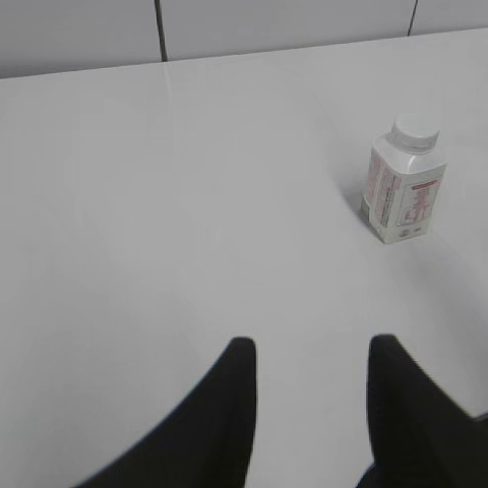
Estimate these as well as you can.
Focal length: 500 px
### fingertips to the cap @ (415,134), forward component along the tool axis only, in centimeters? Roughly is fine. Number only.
28

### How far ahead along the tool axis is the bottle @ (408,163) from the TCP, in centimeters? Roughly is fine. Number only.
29

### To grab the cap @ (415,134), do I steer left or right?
right

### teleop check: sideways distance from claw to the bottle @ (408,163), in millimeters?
76 right

